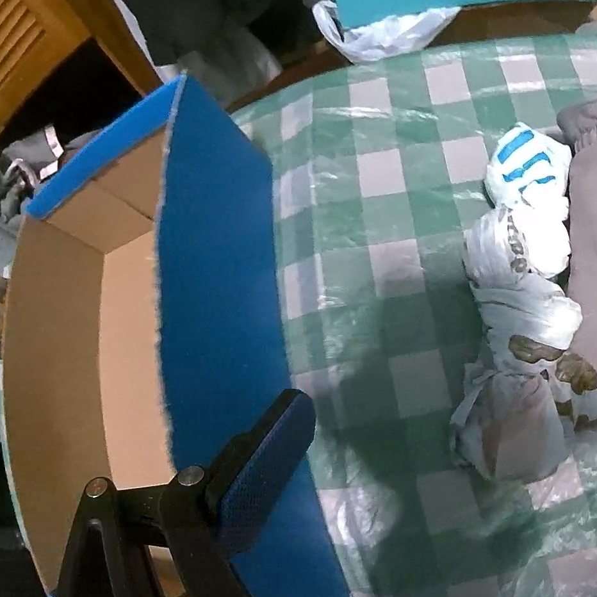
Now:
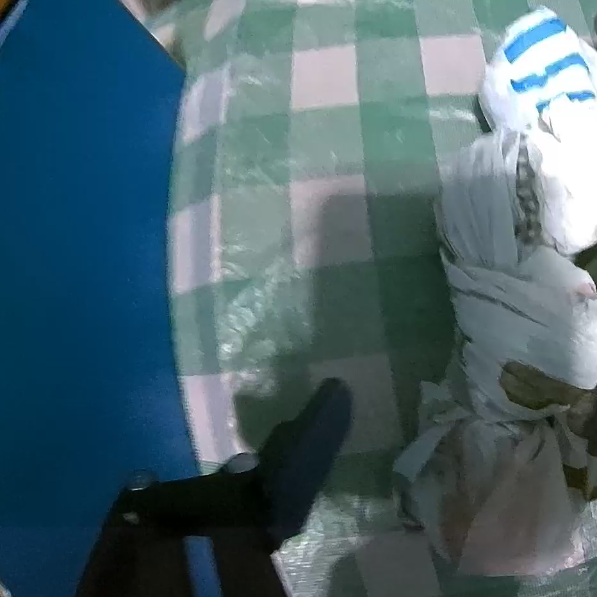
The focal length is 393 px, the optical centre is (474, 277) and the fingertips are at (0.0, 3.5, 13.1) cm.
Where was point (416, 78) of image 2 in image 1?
[442, 171]
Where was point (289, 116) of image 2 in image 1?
[361, 201]
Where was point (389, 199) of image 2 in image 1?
[434, 253]
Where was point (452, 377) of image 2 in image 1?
[482, 355]
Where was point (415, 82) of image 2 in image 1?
[442, 175]
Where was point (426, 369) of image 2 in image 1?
[466, 356]
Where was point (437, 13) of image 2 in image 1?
[451, 121]
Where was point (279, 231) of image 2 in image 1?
[364, 276]
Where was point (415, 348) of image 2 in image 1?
[457, 343]
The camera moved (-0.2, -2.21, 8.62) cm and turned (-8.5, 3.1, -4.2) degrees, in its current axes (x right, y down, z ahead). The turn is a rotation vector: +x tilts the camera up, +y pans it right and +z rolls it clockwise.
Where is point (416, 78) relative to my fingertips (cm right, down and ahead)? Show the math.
In image 1: (442, 171)
Lens distortion: too large to triangulate
Depth: about 15.7 cm
Right of the camera: about -2.6 cm
Down from the camera: about -8.8 cm
From the fingertips = (right, down, depth) - fingertips = (-2.6, -8.8, 15.7) - (0.0, 3.5, 13.1) = (-2.6, -12.3, 2.6) cm
Would closing now pinch that exact spot? no
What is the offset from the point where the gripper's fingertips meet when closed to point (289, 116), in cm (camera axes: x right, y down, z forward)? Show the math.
In image 1: (361, 201)
Lens distortion: too large to triangulate
Depth: about 14.3 cm
Right of the camera: about -7.8 cm
Down from the camera: about -6.8 cm
From the fingertips = (right, down, depth) - fingertips = (-7.8, -6.8, 14.3) - (0.0, 3.5, 13.1) = (-7.8, -10.3, 1.2) cm
Would closing now pinch that exact spot? no
